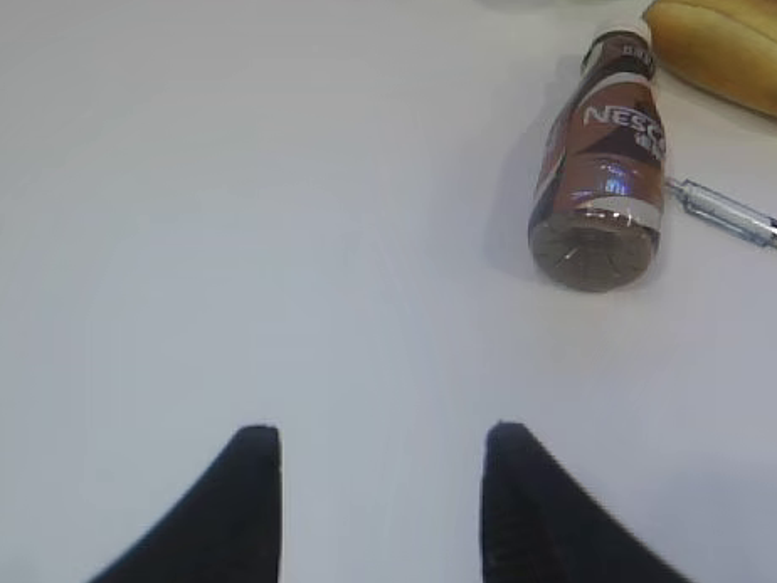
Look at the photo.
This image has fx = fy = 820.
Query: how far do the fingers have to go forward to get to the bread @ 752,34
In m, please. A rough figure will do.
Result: around 0.34 metres
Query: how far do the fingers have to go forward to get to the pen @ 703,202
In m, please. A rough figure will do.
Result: around 0.30 metres
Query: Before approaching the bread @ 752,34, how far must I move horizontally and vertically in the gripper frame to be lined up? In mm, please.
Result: 194 millimetres right, 30 millimetres up
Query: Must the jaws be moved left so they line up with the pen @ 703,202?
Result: no
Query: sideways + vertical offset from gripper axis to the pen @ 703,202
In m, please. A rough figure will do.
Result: 0.17 metres right, 0.05 metres down
